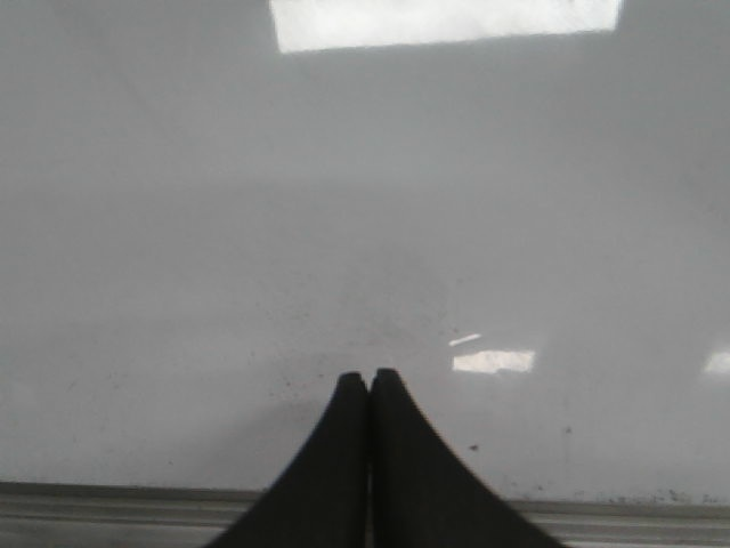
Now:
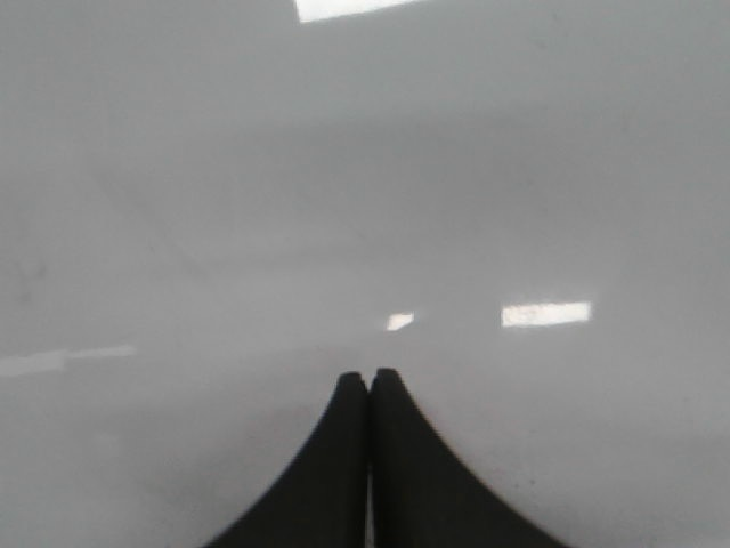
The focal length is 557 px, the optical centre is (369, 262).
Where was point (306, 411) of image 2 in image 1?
[238, 254]
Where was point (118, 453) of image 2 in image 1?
[32, 284]
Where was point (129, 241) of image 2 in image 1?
[74, 67]
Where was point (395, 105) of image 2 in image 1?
out of view
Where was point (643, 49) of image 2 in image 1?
out of view
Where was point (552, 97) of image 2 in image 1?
out of view
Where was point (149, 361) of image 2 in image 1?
[80, 191]
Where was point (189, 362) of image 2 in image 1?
[122, 195]
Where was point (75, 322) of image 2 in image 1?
[6, 145]
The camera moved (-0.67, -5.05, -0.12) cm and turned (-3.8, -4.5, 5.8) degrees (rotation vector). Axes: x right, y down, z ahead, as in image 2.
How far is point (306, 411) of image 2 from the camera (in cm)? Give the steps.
In image 1: (238, 254)
Lens distortion: small
Corrected for the turn = (238, 254) rotated by (3.8, 4.5, -5.8) degrees = (281, 228)
Disparity in y = 228 − 411 = -183 px
Pixels from centre = 228 − 262 = -34 px
Depth = (focal length × move down − pixels from centre × move ahead) / disparity = (557 × (-5.05) − (-34) × (-0.12)) / (-183) = (-2812.85 − 4.08) / (-183) = -2816.93 / (-183) = 15.4 cm
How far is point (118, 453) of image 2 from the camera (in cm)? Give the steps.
In image 1: (32, 284)
Lens distortion: small
Corrected for the turn = (32, 284) rotated by (3.8, 4.5, -5.8) degrees = (92, 277)
Disparity in y = 277 − 453 = -176 px
Pixels from centre = 277 − 262 = 15 px
Depth = (focal length × move down − pixels from centre × move ahead) / disparity = (557 × (-5.05) − 15 × (-0.12)) / (-176) = (-2812.85 − (-1.8)) / (-176) = -2811.05 / (-176) = 16.0 cm
